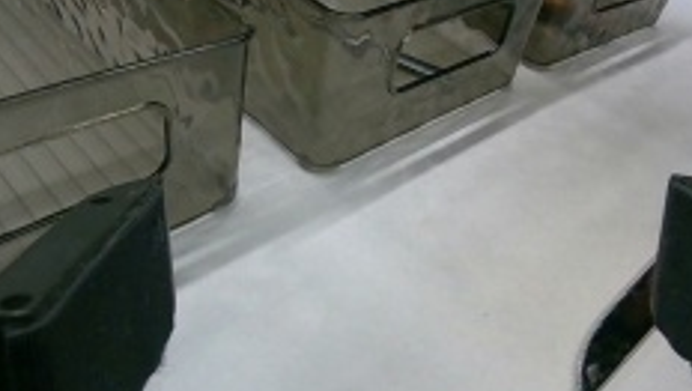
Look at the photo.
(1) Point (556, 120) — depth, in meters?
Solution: 0.340 meters
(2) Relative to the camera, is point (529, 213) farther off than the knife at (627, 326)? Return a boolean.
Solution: true
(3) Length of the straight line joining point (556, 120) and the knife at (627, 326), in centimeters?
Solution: 13.3 centimeters
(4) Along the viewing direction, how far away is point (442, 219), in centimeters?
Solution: 27.0 centimeters
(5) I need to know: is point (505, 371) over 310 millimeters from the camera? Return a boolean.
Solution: false
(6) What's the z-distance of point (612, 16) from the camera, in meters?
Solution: 0.397 meters
